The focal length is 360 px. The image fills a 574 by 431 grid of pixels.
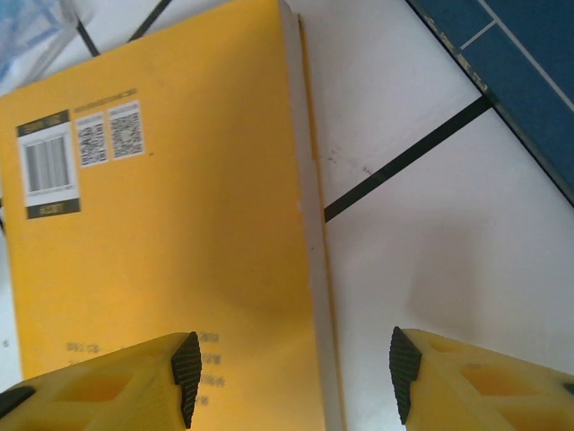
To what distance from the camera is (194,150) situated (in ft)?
0.366

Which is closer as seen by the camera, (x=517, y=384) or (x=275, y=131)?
(x=517, y=384)

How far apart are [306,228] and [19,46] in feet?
0.543

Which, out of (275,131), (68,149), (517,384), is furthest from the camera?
(68,149)

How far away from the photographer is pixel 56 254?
141 millimetres

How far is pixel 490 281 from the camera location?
0.095 m

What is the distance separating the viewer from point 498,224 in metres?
0.094

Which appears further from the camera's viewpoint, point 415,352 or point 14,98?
point 14,98

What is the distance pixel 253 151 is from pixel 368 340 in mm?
67

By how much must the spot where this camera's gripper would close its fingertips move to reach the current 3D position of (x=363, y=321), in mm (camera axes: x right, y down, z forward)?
(22, -3, 16)

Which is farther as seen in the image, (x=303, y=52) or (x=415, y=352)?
(x=303, y=52)

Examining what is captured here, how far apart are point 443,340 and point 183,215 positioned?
0.083 m

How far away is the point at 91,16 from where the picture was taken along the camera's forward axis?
14.6 cm

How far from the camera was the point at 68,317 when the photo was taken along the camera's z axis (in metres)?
0.140

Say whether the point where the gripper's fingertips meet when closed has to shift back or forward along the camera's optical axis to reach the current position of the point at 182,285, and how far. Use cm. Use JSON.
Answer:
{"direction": "forward", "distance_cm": 2.5}

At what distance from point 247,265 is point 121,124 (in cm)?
6.7

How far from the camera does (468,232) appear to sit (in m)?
0.097

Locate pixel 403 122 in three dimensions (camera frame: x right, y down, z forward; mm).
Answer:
(33, -28, 101)

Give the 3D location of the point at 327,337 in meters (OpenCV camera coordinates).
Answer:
(0.012, 0.036, 0.107)

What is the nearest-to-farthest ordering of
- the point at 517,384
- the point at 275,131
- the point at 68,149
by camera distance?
the point at 517,384, the point at 275,131, the point at 68,149

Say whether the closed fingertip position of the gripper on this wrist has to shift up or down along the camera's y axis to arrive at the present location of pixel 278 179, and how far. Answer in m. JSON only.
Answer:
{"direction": "up", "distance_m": 0.046}

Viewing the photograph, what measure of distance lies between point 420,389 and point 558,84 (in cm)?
7.5

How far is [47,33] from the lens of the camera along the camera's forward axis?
0.510 ft

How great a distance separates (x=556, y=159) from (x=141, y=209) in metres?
0.120

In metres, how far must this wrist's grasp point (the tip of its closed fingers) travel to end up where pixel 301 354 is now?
0.010

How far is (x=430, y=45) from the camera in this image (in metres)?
0.097

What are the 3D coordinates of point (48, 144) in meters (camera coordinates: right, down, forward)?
(-0.094, -0.030, 0.138)
